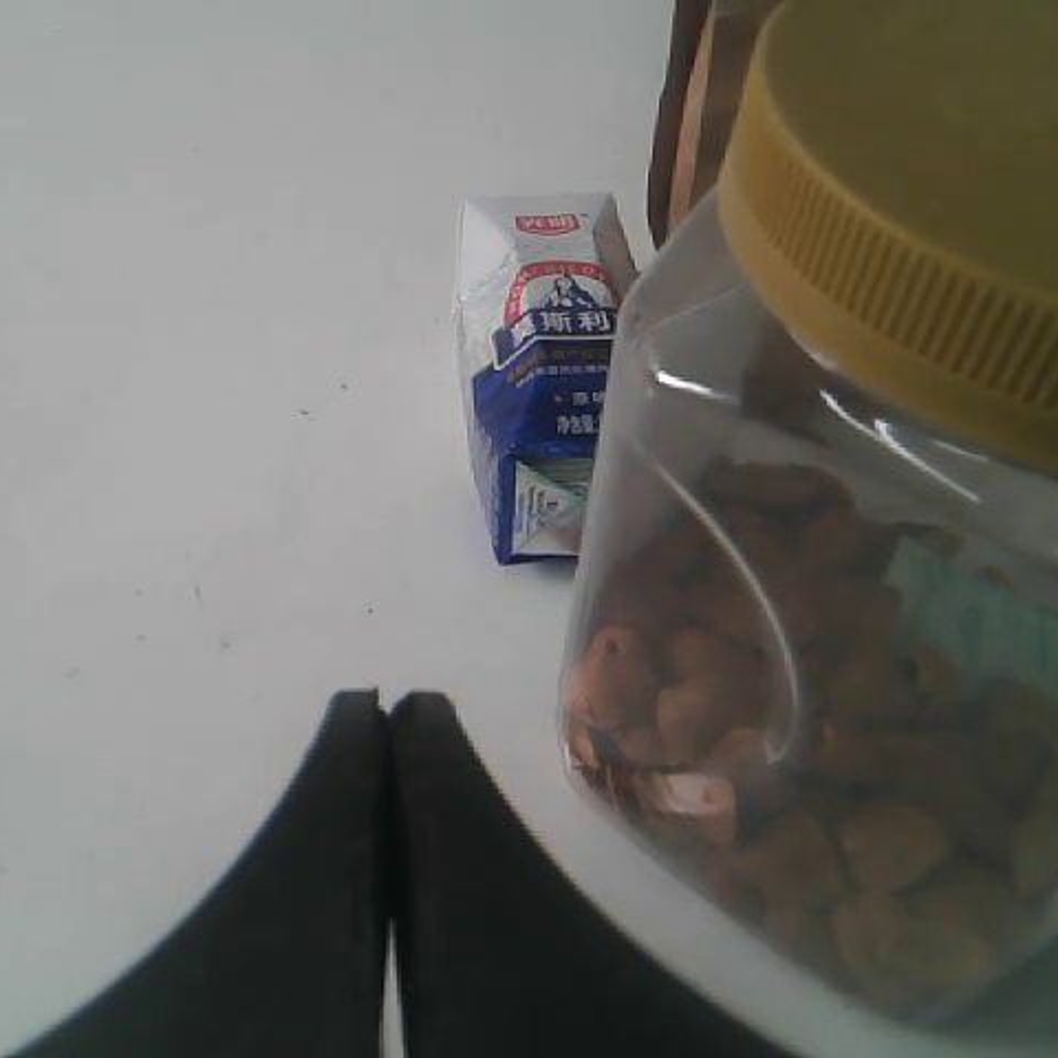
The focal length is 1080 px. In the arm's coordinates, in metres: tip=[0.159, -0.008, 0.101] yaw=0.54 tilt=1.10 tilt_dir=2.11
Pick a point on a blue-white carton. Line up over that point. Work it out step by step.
Blue-white carton: pixel (545, 364)
Spot straight below the gripper: (385, 1052)
Gap right in the image ~ 0.039 m
Gap up in the image ~ 0.134 m
Image right, in the arm's axes = (cos(yaw), sin(yaw)) = (cos(0.54), sin(0.54)) = (0.858, 0.514)
Image up, in the arm's axes = (-sin(yaw), cos(yaw)) = (-0.514, 0.858)
Move = gap right * image right + gap up * image up = 0.039 * (0.858, 0.514) + 0.134 * (-0.514, 0.858) = (-0.035, 0.135) m
Goal = tip + move = (0.159, -0.008) + (-0.035, 0.135) = (0.124, 0.127) m
Length of the move = sqrt((-0.035)**2 + 0.135**2) = 0.139 m
Lined up already (within 0.02 m)? 0.139 >= 0.02, so no
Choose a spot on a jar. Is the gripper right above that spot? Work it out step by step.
Jar: pixel (843, 574)
Spot straight below the gripper: (385, 1052)
Gap right in the image ~ 0.058 m
Gap up in the image ~ 0.026 m
Image right, in the arm's axes = (cos(yaw), sin(yaw)) = (cos(0.54), sin(0.54)) = (0.858, 0.514)
Image up, in the arm's axes = (-sin(yaw), cos(yaw)) = (-0.514, 0.858)
Move = gap right * image right + gap up * image up = 0.058 * (0.858, 0.514) + 0.026 * (-0.514, 0.858) = (0.036, 0.052) m
Goal = tip + move = (0.159, -0.008) + (0.036, 0.052) = (0.195, 0.044) m
Length of the move = sqrt(0.036**2 + 0.052**2) = 0.063 m
Lined up (within 0.02 m)? 0.063 >= 0.02, so no
